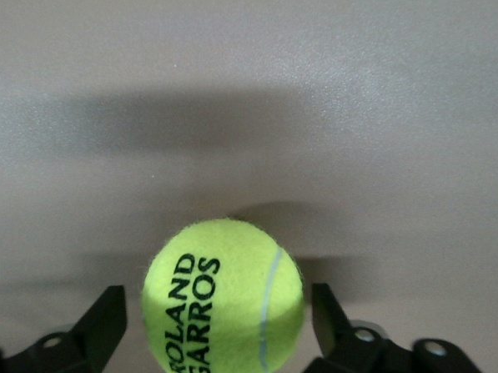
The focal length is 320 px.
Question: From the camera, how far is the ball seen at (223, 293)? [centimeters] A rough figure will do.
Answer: Approx. 11 cm

